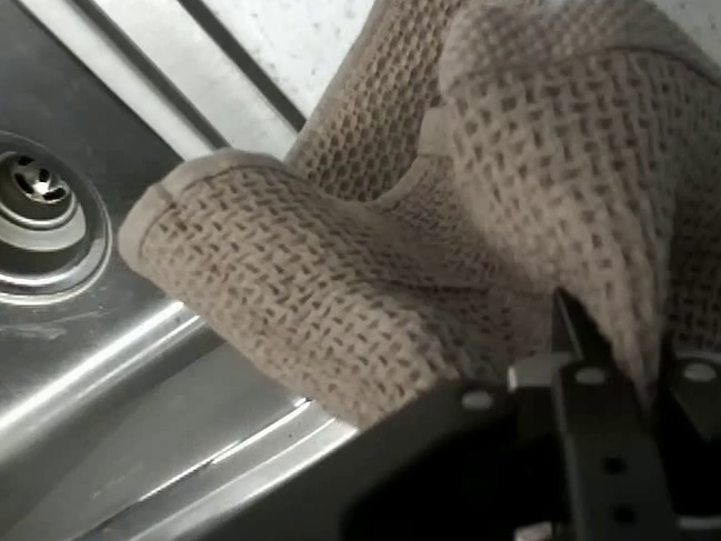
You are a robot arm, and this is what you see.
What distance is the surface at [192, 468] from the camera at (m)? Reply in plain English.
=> In camera coordinates, the surface at [192, 468] has a depth of 0.425 m.
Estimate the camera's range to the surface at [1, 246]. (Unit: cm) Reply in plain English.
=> The distance from the camera to the surface at [1, 246] is 53.0 cm.
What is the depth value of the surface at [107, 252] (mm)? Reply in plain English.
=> The camera sees the surface at [107, 252] at a depth of 508 mm.
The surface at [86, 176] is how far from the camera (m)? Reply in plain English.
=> The depth of the surface at [86, 176] is 0.480 m.
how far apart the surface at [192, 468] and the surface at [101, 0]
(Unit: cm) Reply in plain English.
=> A straight line from the surface at [192, 468] to the surface at [101, 0] would be 23.7 cm long.
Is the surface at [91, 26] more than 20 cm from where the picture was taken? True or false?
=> True.
